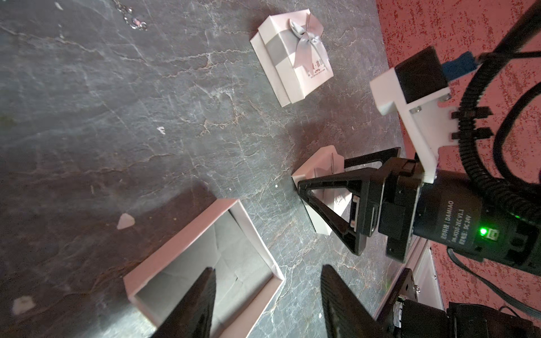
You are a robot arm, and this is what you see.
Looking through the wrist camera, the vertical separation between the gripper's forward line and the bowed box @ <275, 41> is 10.7 cm up.
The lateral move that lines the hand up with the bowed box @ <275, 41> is 0.6 cm to the right.
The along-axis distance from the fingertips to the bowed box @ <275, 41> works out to 15.0 cm.
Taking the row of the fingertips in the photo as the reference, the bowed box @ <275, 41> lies above it.
